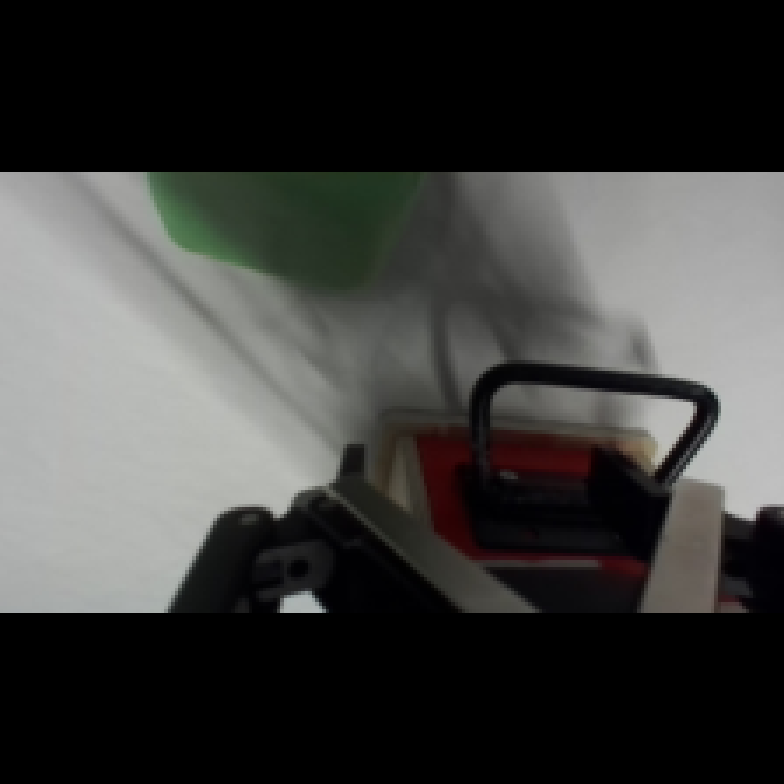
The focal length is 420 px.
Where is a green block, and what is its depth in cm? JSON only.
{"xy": [323, 229], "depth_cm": 13.3}
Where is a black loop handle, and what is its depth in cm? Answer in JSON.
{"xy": [705, 404], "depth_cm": 16.9}
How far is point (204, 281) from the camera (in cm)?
17.5
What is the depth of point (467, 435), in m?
0.22
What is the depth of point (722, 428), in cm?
23.8
